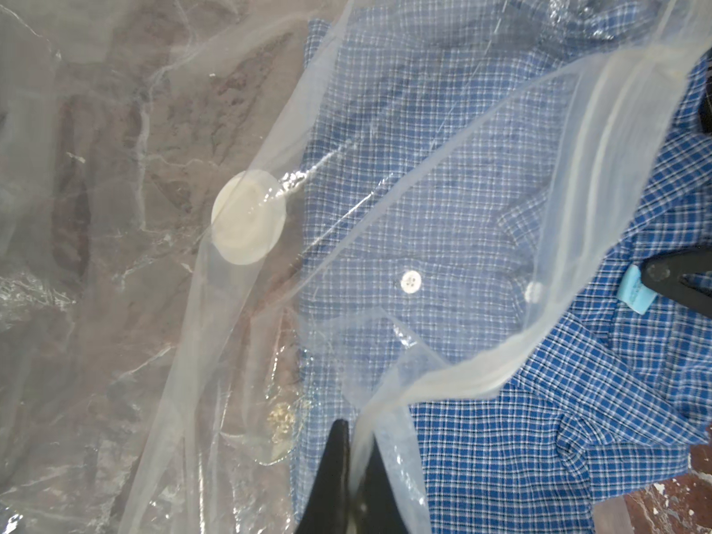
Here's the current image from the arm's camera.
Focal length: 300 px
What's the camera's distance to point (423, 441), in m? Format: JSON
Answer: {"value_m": 0.181}
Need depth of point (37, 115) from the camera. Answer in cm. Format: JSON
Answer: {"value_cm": 18.4}
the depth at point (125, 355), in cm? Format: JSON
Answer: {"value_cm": 18.5}
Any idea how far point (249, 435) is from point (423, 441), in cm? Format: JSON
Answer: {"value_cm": 10.8}
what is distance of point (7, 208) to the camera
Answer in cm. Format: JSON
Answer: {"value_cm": 18.2}
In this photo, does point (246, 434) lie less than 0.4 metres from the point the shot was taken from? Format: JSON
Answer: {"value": true}
